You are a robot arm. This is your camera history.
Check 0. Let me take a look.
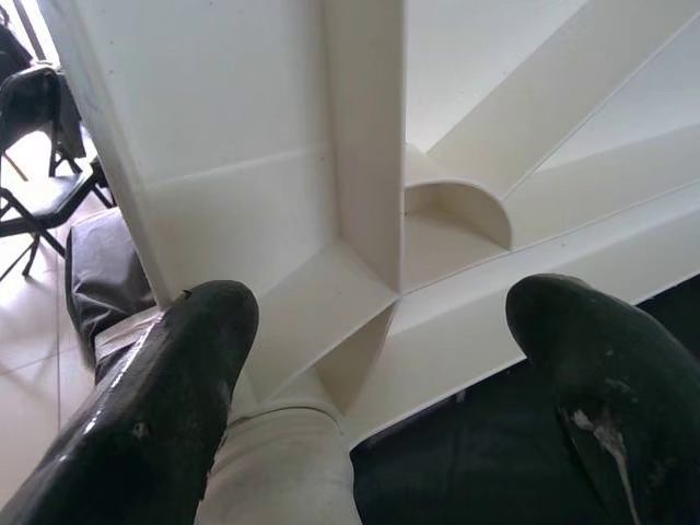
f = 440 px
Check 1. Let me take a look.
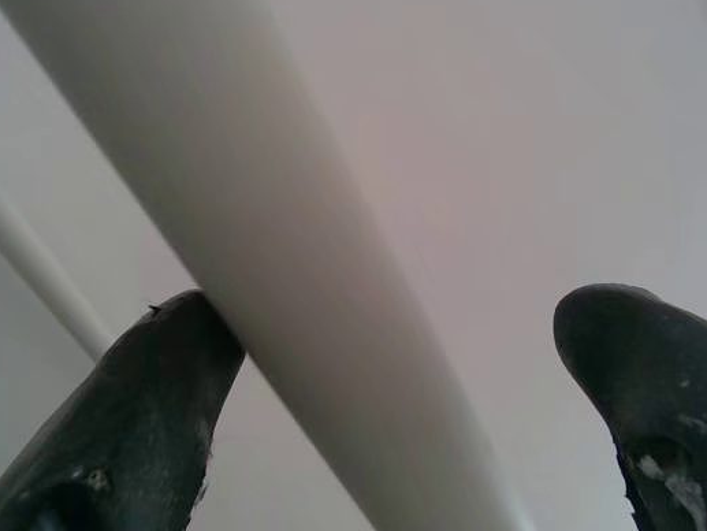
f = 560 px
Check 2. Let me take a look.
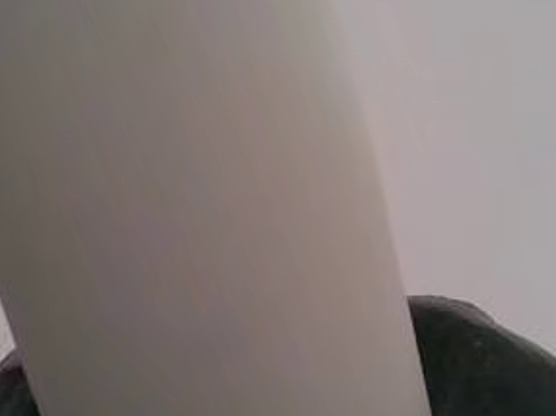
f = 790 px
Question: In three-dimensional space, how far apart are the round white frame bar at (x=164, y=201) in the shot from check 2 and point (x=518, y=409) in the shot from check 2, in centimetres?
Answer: 3.3

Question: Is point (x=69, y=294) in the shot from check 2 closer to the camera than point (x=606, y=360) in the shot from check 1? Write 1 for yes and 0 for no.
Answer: 1

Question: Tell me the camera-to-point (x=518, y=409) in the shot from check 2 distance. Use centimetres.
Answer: 6.5

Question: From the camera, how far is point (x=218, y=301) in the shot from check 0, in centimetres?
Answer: 8.6

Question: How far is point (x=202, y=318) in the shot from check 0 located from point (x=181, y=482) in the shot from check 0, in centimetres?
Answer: 2.6

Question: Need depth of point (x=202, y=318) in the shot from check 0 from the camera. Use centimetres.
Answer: 7.9

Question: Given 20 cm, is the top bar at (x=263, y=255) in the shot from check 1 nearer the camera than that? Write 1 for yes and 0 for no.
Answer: 1

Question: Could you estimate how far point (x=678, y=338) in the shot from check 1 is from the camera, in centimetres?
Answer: 6.9

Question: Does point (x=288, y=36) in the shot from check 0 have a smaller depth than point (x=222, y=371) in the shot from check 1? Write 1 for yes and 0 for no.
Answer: 0

